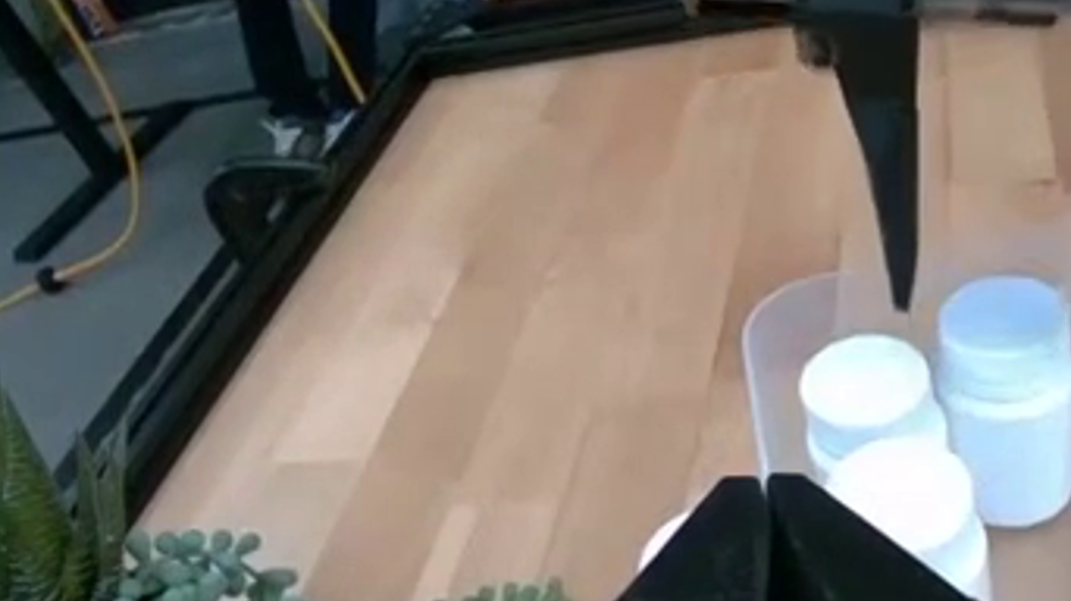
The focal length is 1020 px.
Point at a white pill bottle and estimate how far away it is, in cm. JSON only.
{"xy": [1009, 383], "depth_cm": 27.6}
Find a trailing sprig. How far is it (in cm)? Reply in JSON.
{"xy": [195, 574], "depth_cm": 30.6}
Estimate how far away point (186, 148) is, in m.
2.75
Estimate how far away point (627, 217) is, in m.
0.51
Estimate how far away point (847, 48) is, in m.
0.25
